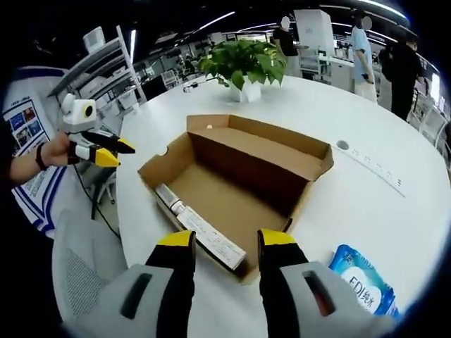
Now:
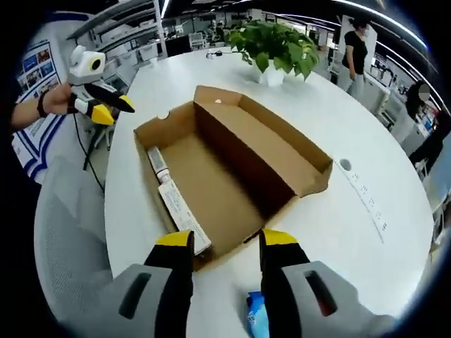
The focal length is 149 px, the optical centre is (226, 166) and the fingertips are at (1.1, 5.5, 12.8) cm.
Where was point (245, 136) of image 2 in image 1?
[245, 148]
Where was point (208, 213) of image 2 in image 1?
[234, 227]
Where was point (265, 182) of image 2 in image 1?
[276, 182]
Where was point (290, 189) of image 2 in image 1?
[302, 178]
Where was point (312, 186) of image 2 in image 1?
[320, 170]
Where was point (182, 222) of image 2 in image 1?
[211, 243]
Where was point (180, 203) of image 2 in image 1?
[203, 226]
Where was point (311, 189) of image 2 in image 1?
[321, 171]
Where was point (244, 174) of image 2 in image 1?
[254, 185]
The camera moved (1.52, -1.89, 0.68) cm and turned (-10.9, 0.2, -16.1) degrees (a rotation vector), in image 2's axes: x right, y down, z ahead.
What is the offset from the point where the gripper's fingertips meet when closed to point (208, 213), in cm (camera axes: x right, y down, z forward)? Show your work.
Match in image 1: (234, 227)
Lens distortion: too large to triangulate
Depth by eye ≈ 24.4 cm
Right of the camera ≈ -3.0 cm
Down from the camera ≈ 8.1 cm
From the fingertips = (right, down, depth) − fingertips = (-3.0, 8.1, 24.4) − (1.1, 5.5, 12.8) = (-4.1, 2.6, 11.6) cm
Between the fingers? no
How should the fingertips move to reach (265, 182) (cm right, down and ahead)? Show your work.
Match in image 1: (276, 182)
Lens distortion: too large to triangulate
Depth by eye ≈ 21.9 cm
Right of the camera ≈ 5.9 cm
Down from the camera ≈ 2.4 cm
From the fingertips = (right, down, depth) − fingertips = (5.9, 2.4, 21.9) − (1.1, 5.5, 12.8) = (4.8, -3.1, 9.1) cm
Between the fingers? no
